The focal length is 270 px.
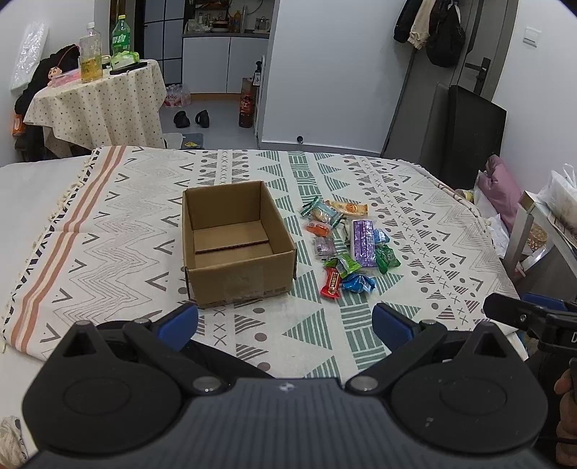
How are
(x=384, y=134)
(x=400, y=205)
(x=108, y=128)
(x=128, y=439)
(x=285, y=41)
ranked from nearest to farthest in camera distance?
(x=128, y=439) → (x=400, y=205) → (x=108, y=128) → (x=285, y=41) → (x=384, y=134)

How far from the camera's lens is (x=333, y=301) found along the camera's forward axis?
1.453ft

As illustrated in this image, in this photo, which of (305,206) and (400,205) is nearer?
(305,206)

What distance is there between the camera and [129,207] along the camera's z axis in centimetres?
56.2

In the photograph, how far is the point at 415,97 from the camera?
141.6cm

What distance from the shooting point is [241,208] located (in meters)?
0.53

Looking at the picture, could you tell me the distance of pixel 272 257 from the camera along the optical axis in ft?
1.17

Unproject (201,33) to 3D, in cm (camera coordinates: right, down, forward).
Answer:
(-82.7, -203.6, 197.0)

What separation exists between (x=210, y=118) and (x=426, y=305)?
2.25 m

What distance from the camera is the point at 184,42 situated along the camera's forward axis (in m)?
1.99

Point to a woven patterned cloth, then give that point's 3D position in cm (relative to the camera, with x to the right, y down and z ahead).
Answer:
[108,253], at (-35.0, 2.5, 45.0)

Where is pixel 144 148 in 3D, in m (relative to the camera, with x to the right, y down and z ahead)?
(-0.466, -0.304, 0.765)

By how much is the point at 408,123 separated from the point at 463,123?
873mm

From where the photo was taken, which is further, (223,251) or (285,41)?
(285,41)

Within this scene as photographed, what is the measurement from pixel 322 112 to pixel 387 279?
1476mm

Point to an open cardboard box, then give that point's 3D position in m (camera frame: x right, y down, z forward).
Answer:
[234, 245], at (-0.094, 0.010, 0.494)

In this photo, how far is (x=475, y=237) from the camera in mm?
592

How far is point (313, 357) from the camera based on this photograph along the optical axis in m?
0.36

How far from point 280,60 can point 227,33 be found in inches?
51.53
